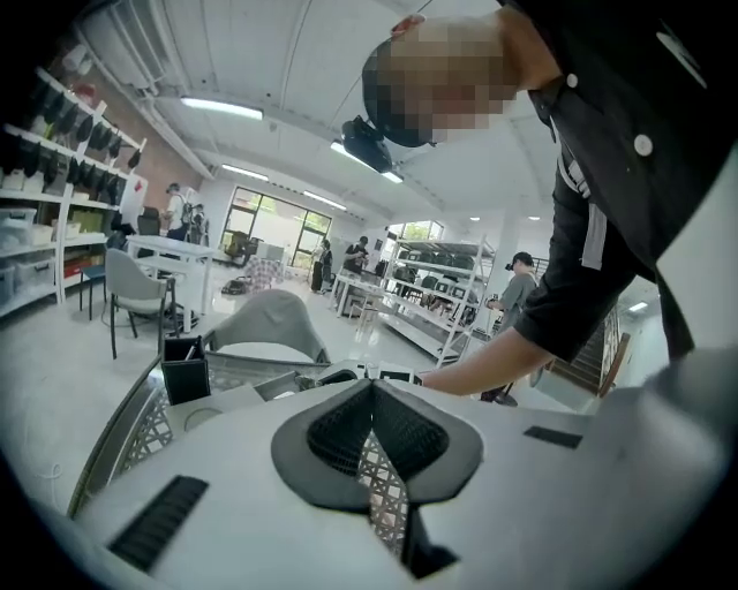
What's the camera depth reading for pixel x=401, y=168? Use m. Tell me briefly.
Approximately 2.63 meters.

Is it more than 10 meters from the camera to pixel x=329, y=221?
no

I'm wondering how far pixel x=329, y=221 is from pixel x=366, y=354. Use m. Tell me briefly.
Somewhere around 4.42 meters.

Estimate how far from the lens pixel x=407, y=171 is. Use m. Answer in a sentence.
That's 2.65 meters.

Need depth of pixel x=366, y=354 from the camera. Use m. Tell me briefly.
Maybe 2.21 meters.

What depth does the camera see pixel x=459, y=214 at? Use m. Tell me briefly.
3.02 meters or so.

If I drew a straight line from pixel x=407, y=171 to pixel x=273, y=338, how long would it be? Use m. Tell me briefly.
3.24 meters

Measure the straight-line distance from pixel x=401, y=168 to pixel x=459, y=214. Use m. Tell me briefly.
Estimated: 1.41 meters.

